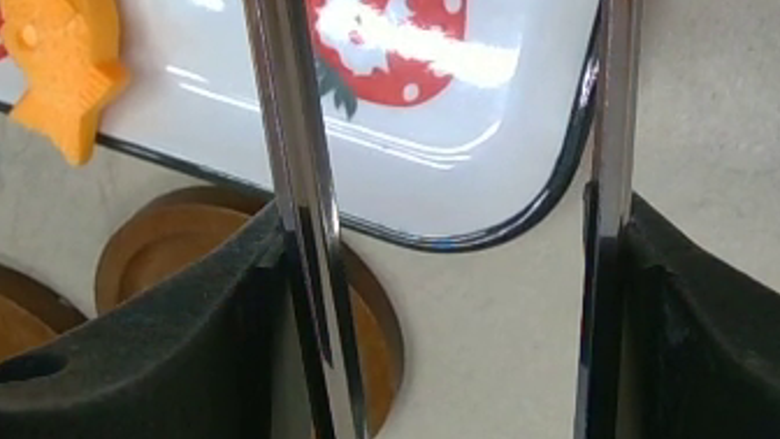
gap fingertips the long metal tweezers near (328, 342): 3.8 cm
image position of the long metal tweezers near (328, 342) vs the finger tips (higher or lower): lower
